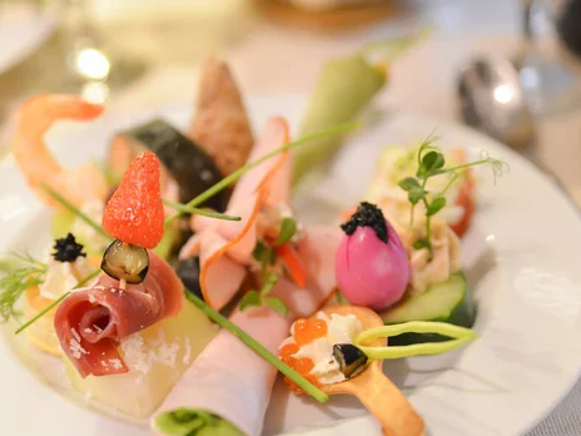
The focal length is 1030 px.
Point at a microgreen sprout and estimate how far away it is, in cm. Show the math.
Position in the image: (432, 169)
Opposite edges: (410, 223), (481, 150)
Size in pixels = sqrt((481 - 410)^2 + (223 - 150)^2) = 102 px
True size: about 3.7 cm
Depth = focal length * true size / size in pixels = 1030 * 3.7 / 102 = 37.4 cm
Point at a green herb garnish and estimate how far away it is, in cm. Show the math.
Position in the image: (258, 162)
Opposite edges: (165, 219), (358, 122)
Size in pixels = sqrt((358 - 165)^2 + (219 - 122)^2) = 216 px
True size: about 7.7 cm
Depth = focal length * true size / size in pixels = 1030 * 7.7 / 216 = 36.7 cm
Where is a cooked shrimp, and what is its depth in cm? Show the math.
Position in the image: (43, 157)
Opposite edges: (36, 95), (77, 206)
Size in pixels = sqrt((77 - 36)^2 + (206 - 95)^2) = 118 px
True size: about 4.7 cm
Depth = focal length * true size / size in pixels = 1030 * 4.7 / 118 = 41.0 cm
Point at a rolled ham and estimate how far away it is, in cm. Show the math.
Position in the image: (246, 204)
Opposite edges: (205, 300), (286, 122)
Size in pixels = sqrt((286 - 205)^2 + (300 - 122)^2) = 196 px
True size: about 7.2 cm
Depth = focal length * true size / size in pixels = 1030 * 7.2 / 196 = 37.8 cm
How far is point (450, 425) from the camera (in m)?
0.323
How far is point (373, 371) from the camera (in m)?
0.337
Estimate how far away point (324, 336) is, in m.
0.350
